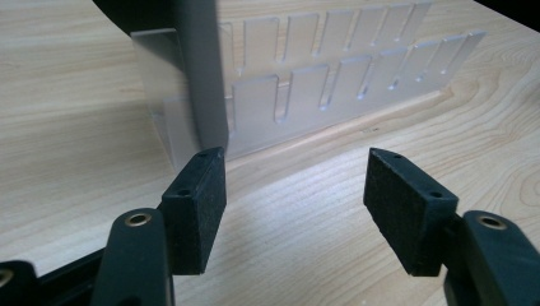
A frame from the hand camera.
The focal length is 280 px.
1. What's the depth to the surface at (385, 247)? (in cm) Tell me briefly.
The depth of the surface at (385, 247) is 22.6 centimeters.
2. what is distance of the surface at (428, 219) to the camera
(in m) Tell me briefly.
Relative to the camera, the surface at (428, 219) sits at a depth of 0.071 meters.
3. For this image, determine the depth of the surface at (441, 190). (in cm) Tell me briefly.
From the viewpoint of this photo, the surface at (441, 190) is 7.4 centimeters away.
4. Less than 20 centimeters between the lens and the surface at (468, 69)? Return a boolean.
False
